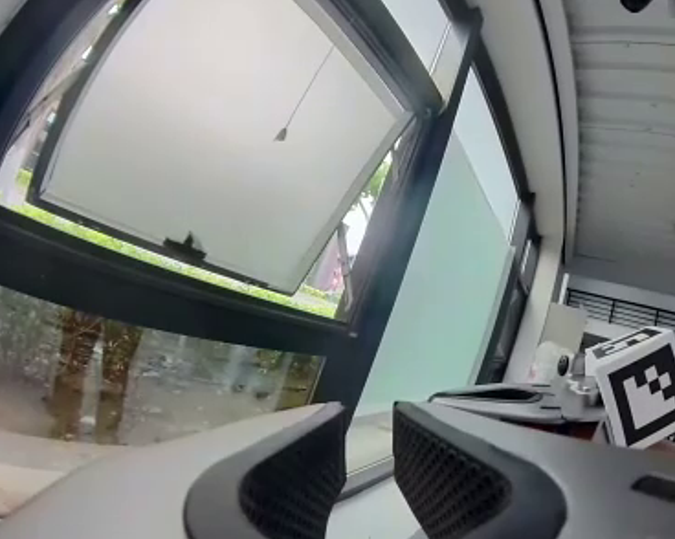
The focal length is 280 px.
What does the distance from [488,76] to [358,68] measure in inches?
40.53

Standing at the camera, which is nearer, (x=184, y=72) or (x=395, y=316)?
(x=184, y=72)

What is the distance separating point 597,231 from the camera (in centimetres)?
242.3

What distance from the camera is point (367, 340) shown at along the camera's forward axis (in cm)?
76.7

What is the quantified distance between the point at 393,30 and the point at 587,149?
2.054 metres

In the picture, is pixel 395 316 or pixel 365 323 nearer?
pixel 365 323

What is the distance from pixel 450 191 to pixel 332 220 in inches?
24.13

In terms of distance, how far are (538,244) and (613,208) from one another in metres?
0.952

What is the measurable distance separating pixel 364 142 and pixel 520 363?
2.839 m

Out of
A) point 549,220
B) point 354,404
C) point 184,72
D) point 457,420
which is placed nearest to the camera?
point 457,420

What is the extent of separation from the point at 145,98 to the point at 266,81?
29.7 cm

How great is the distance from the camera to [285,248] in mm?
906

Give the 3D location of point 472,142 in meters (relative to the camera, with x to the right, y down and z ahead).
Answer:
(0.712, -0.694, 1.304)

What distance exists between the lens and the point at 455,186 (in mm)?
1200

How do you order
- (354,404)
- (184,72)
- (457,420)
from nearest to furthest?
1. (457,420)
2. (184,72)
3. (354,404)

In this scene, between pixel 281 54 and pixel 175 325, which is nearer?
pixel 175 325

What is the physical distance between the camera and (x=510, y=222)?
2.085 metres

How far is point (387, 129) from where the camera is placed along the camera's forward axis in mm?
906

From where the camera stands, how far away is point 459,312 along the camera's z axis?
1526 mm

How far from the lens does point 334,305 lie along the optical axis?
0.870m

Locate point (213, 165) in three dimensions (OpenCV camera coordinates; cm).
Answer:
(-32.3, -26.7, 67.2)

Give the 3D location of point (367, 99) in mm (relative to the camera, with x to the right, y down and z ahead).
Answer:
(89, -552, 812)

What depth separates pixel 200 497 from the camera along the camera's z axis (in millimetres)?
46
